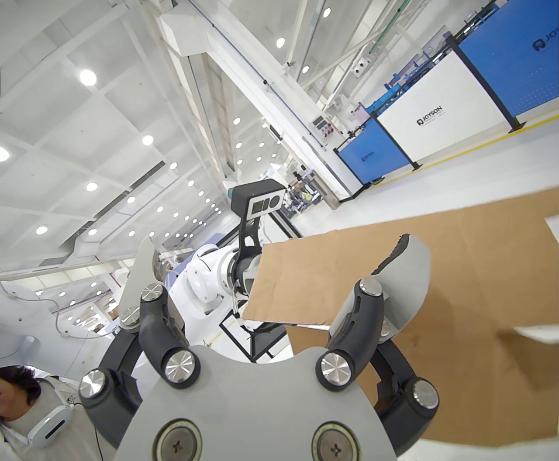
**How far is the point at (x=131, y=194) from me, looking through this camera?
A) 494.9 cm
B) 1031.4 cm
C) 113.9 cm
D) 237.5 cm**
A) 494.9 cm

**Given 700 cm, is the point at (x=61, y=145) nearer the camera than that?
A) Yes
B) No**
A) Yes

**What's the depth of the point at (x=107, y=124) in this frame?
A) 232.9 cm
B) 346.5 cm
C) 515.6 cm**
B) 346.5 cm

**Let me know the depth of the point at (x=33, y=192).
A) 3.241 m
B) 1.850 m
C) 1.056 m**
A) 3.241 m

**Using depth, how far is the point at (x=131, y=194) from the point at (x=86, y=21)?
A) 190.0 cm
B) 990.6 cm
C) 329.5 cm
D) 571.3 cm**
C) 329.5 cm

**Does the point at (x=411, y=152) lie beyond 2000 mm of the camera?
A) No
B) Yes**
B) Yes

